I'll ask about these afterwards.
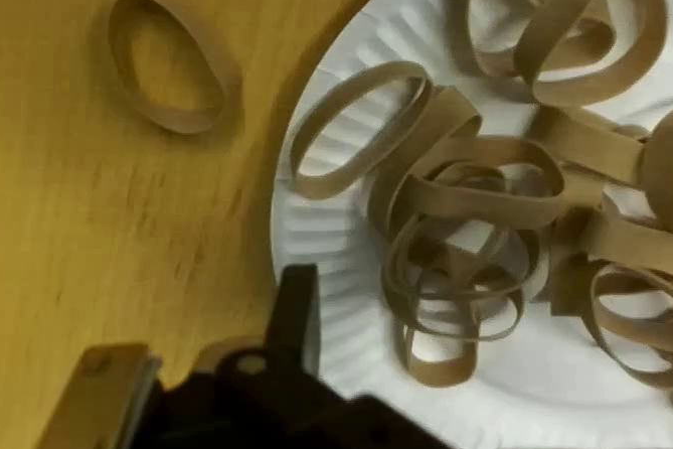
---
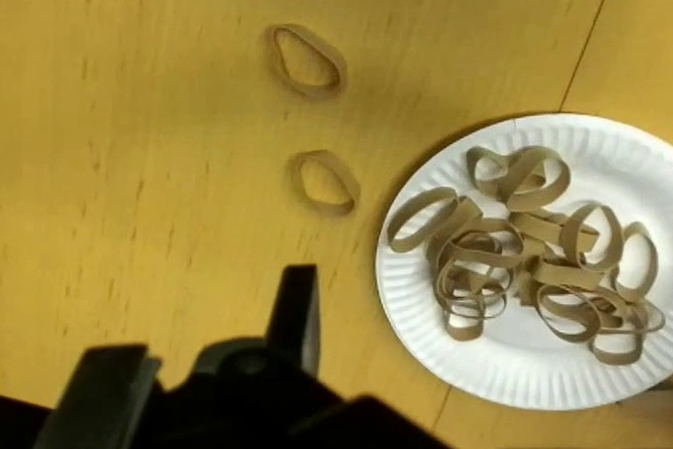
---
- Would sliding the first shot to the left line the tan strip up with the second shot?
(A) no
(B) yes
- A
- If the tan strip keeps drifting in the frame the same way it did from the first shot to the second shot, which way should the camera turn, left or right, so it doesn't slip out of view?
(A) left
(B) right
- B
